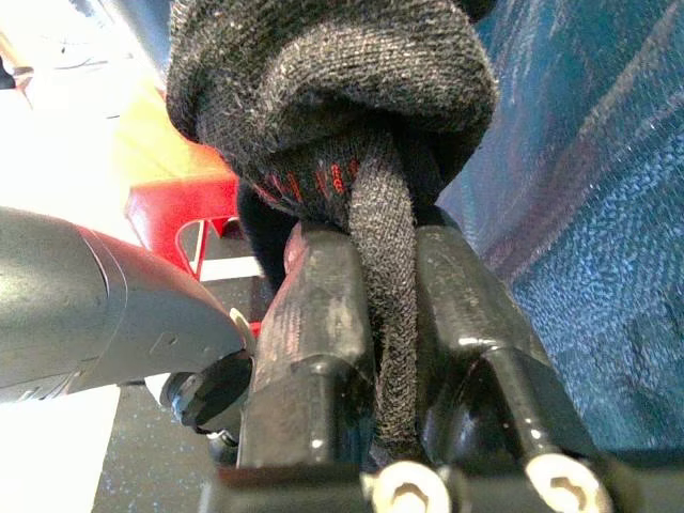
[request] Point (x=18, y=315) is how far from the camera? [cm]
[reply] Approx. 17.0 cm
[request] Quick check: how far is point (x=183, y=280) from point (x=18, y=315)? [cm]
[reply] Approx. 11.3 cm
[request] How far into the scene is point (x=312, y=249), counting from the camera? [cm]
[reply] Approx. 6.7 cm
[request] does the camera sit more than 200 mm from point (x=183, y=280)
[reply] Yes
